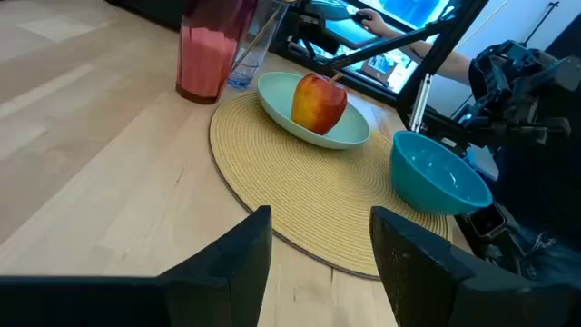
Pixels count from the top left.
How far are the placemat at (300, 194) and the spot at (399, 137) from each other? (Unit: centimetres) 19.6 centimetres.
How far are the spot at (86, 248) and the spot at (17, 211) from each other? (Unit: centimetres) 5.5 centimetres.
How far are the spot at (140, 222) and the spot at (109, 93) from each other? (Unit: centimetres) 19.1 centimetres.
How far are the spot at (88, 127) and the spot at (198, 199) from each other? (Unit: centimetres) 13.3 centimetres.
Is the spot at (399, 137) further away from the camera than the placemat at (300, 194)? Yes.
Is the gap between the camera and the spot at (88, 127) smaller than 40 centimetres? Yes.
